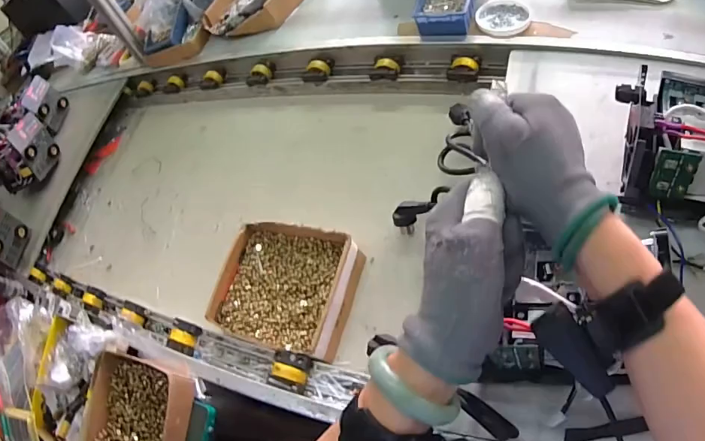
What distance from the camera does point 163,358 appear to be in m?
0.635

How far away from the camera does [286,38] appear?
93.7 centimetres

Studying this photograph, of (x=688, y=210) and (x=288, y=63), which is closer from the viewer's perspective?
(x=688, y=210)

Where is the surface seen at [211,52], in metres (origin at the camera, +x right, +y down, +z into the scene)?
(-0.351, -0.397, 1.019)

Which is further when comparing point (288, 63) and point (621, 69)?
point (288, 63)

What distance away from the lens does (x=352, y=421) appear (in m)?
0.287

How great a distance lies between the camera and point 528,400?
448 mm

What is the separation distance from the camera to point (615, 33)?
0.640 m

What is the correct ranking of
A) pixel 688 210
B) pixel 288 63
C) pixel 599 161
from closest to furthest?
1. pixel 688 210
2. pixel 599 161
3. pixel 288 63

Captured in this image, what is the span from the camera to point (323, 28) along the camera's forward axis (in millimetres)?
903

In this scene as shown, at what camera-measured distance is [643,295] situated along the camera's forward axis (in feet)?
0.735

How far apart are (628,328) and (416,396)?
0.454 feet

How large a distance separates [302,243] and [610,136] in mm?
487

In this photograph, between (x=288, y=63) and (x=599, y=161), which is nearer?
(x=599, y=161)

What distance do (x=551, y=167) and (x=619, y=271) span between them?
76mm

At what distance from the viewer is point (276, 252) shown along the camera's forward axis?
2.400 feet

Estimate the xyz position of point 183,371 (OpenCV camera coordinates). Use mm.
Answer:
(-252, 212, 613)

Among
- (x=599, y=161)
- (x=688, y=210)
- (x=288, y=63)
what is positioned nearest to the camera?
(x=688, y=210)

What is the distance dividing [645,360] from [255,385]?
477mm

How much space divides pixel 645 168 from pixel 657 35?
0.376m

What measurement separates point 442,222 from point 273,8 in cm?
82.3

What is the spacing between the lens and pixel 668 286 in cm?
22.2

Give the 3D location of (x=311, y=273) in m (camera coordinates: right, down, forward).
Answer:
(-0.062, 0.079, 0.691)
